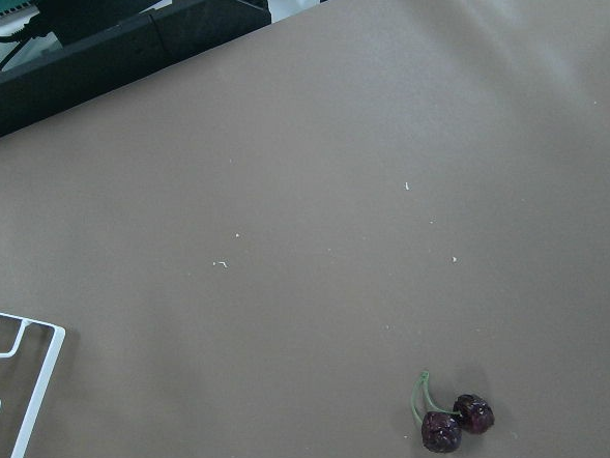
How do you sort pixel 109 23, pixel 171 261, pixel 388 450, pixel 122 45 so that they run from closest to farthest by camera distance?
pixel 388 450, pixel 171 261, pixel 122 45, pixel 109 23

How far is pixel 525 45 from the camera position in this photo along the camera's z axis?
0.455 metres

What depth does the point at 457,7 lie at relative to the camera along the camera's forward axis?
1.542 feet

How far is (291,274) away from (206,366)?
0.308 feet

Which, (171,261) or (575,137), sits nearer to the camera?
(171,261)

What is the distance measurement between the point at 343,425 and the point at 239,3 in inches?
14.27

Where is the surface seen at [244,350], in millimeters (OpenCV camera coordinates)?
(-45, 91, 358)

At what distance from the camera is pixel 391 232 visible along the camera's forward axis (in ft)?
1.281

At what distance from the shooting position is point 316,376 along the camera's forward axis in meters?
0.352

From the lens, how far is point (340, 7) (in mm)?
469

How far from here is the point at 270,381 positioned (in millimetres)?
350

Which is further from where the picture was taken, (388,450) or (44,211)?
(44,211)

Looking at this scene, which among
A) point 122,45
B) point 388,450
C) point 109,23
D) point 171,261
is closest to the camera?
point 388,450

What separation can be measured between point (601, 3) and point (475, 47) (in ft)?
0.458

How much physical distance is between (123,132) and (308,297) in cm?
21.8

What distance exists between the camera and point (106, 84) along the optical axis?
1.404 feet

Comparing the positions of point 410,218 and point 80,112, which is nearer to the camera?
point 410,218

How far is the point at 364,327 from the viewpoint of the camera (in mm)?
364

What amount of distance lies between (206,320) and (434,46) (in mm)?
323

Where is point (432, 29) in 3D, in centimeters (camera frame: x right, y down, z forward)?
(12.1, -18.9, 46.0)

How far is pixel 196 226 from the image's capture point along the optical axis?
391mm

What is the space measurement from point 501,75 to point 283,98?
20.0 centimetres

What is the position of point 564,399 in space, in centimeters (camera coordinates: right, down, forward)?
(18.7, 12.3, 34.8)
